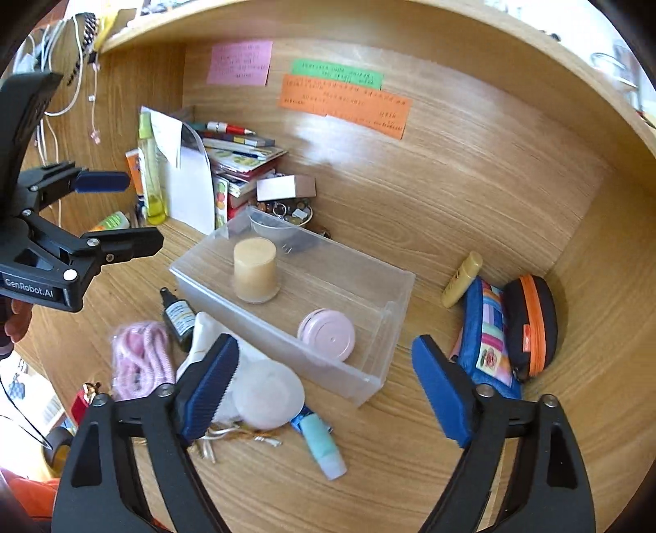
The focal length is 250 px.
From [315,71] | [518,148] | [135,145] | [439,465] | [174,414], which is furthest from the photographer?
[135,145]

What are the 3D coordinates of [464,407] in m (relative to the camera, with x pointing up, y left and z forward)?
(-0.041, -0.043, 0.061)

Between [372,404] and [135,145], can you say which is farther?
[135,145]

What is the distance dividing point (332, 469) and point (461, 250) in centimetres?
35.9

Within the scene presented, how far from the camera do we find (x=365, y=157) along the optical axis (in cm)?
35.4

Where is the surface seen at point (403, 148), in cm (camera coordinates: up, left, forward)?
(17.8, -11.4, 32.1)

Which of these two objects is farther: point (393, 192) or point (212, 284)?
point (393, 192)

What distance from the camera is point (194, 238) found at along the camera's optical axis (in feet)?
1.310

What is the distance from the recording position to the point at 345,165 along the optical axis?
374mm

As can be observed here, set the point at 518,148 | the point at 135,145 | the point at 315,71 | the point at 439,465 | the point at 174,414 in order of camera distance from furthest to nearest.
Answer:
the point at 135,145 → the point at 315,71 → the point at 518,148 → the point at 439,465 → the point at 174,414

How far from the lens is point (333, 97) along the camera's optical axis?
312mm

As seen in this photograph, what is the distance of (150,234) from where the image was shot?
4.80 inches

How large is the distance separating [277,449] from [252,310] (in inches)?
7.01

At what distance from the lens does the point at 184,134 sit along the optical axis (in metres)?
0.284

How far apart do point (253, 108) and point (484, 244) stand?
453mm

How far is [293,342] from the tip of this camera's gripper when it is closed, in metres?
0.098

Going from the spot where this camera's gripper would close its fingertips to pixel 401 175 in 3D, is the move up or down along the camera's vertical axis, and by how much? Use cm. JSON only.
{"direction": "up", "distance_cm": 18.1}

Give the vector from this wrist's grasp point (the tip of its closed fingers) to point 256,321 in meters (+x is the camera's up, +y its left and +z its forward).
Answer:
(-0.009, 0.063, 0.098)

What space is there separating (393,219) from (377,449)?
0.329 metres

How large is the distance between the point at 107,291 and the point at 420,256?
512mm

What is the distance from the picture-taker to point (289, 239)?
14.37 inches

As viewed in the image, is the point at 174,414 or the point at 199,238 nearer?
the point at 174,414

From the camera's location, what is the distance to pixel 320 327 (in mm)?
252

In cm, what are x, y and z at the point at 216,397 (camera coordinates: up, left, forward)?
(-4.6, 4.0, 8.0)

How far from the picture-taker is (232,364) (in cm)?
9.9

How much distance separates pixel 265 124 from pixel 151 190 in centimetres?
23.6

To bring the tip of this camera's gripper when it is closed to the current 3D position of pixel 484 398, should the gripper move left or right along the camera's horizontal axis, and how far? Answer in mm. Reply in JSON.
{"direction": "right", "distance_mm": 51}
